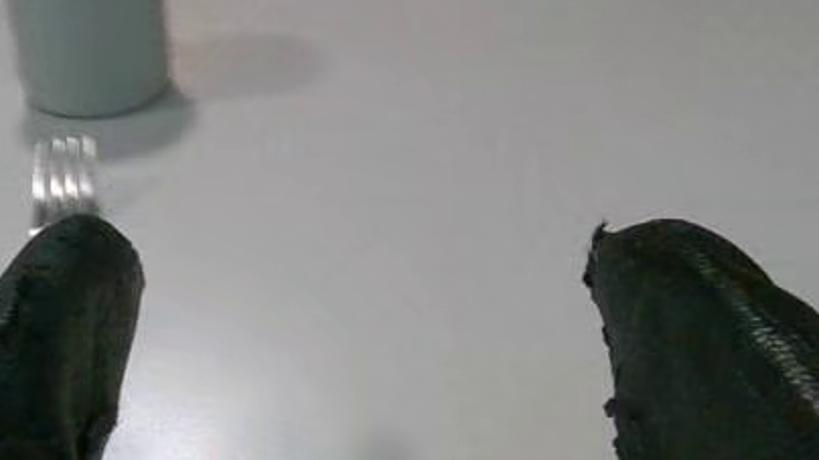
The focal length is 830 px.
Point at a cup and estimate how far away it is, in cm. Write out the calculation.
Location: (82, 17)
Opposite edges: (10, 26), (164, 12)
Size in pixels = √((164 − 10)² + (26 − 12)²) = 155 px
True size ≈ 7.1 cm
Depth = focal length × true size ÷ size in pixels = 830 × 7.1 ÷ 155 = 38.0 cm
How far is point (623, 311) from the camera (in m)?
0.09
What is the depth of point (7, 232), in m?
0.32
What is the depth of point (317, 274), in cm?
29.8
